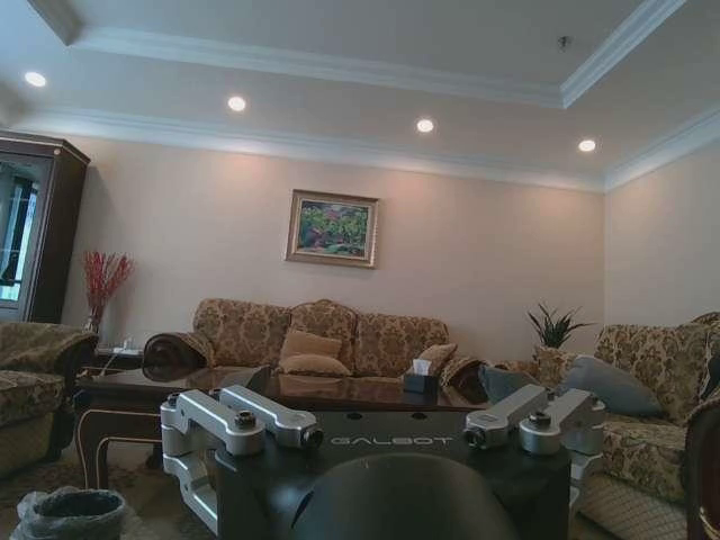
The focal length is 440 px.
Prompt: Compute the norm of the vector from the point at (511, 250) to the point at (443, 293). (Unit: metres)
Response: ~0.80 m

Prompt: How far is the point at (511, 250) from where the picture was taken (metres)?
Response: About 4.22 m from the camera.

Prompt: is the point at (443, 293) more distant from the lens than the point at (429, 87)
Response: Yes.

Prompt: If I drew a straight line from the point at (105, 240) to the point at (429, 87), how long would it be (metres)?
Response: ~3.03 m

Prompt: If I'm looking through this camera, how far away is the point at (368, 179) (metres)?
Response: Around 4.20 m.

Prompt: how far apart the point at (368, 179) and the point at (120, 287)
(Unit: metres)
Response: ~2.43 m

